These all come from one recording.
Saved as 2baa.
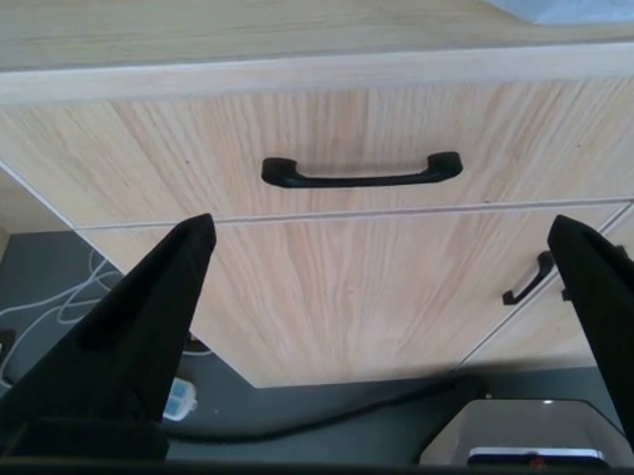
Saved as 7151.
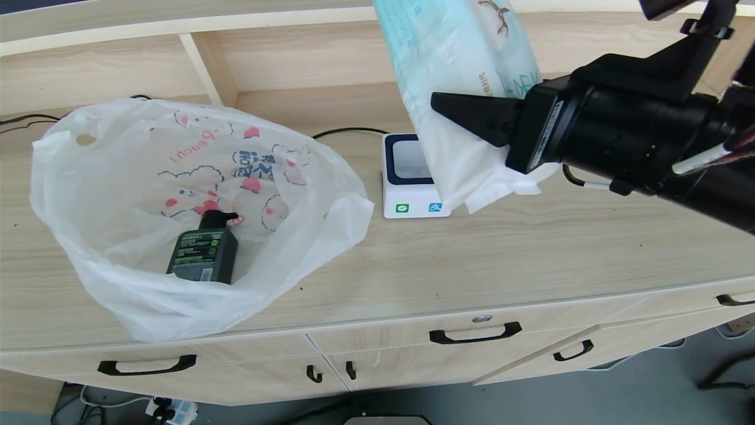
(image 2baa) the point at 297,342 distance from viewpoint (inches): 25.1
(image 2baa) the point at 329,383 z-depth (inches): 35.8
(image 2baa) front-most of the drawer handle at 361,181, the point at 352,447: drawer handle at 361,181
